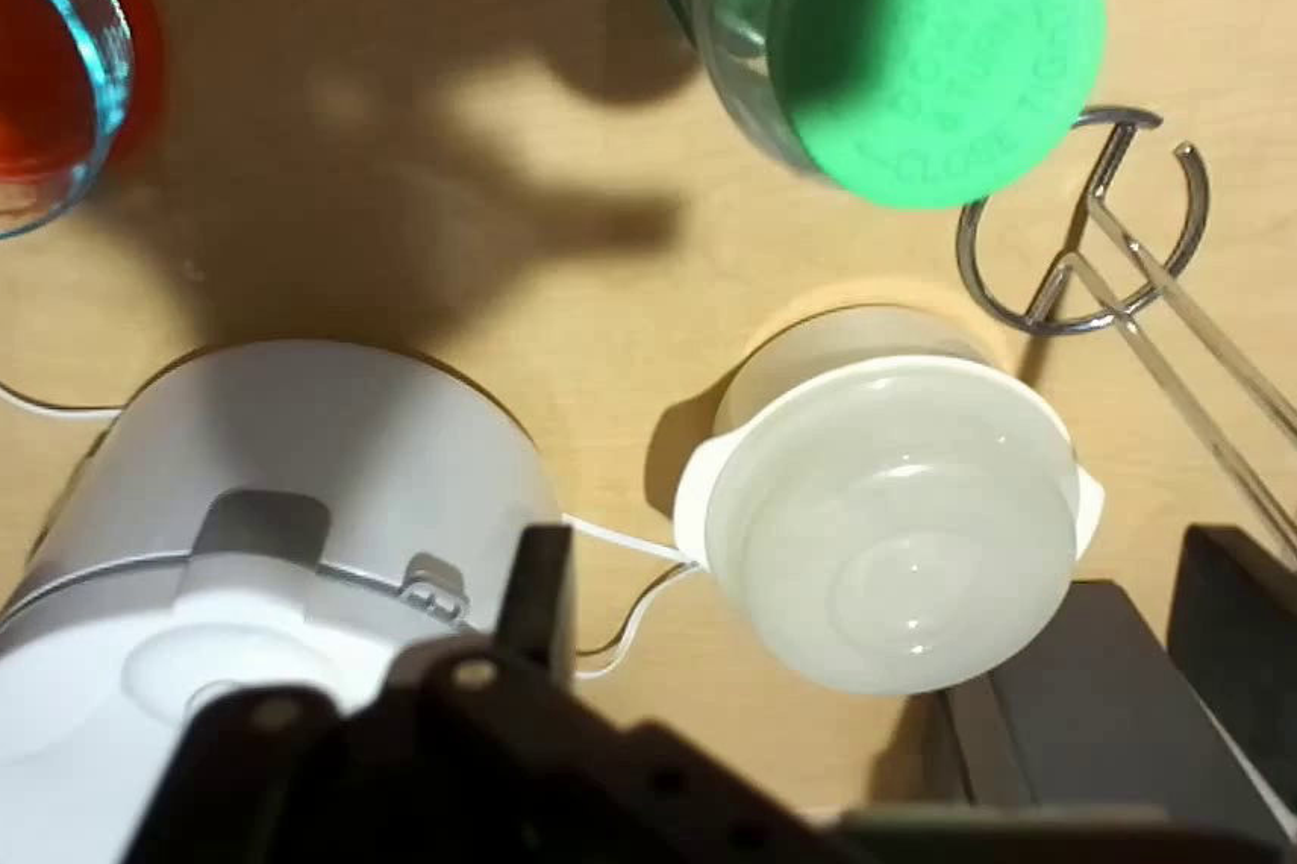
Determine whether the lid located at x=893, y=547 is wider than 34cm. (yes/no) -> no
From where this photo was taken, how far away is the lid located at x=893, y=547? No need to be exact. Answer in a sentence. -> The distance from the camera to the lid located at x=893, y=547 is 56cm.
